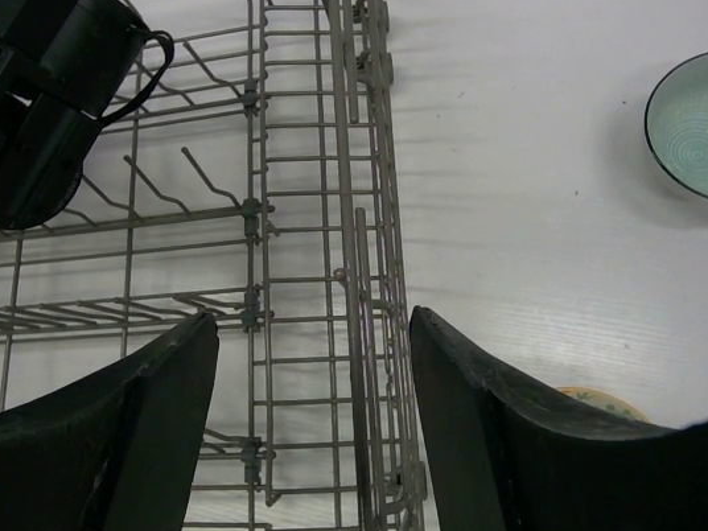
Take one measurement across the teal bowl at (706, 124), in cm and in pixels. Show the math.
True span: about 9.6 cm
Edge pixels: (698, 56), (698, 194)
Span in pixels = 194 - 56 = 138 px
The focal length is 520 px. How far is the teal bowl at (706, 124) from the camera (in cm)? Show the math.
Distance from the camera = focal length * true span / span in pixels = 520 * 9.6 / 138 = 36.2 cm
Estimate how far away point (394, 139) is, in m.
0.445
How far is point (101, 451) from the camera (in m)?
0.075
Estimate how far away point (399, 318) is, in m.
0.398
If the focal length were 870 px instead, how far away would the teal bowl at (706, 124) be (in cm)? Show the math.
Distance from the camera = focal length * true span / span in pixels = 870 * 9.6 / 138 = 60.5 cm
